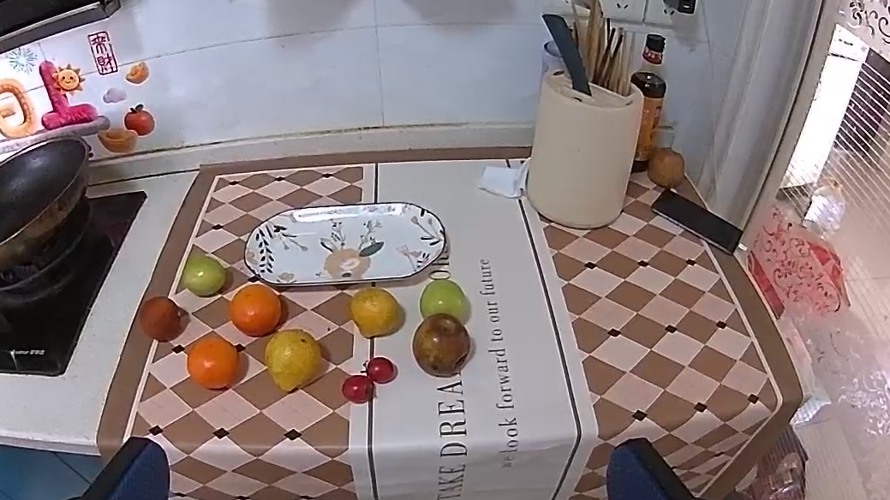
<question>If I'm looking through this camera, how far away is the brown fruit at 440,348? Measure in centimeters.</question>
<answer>about 56.7 cm</answer>
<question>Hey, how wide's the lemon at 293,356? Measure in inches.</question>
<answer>about 2.4 in</answer>
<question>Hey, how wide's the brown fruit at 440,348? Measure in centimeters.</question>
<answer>about 6.5 cm</answer>
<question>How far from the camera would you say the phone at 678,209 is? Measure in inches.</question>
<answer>about 30.1 in</answer>
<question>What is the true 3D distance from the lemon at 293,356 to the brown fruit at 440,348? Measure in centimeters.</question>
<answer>about 16.0 cm</answer>
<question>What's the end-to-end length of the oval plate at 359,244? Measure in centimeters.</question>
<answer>about 28.0 cm</answer>
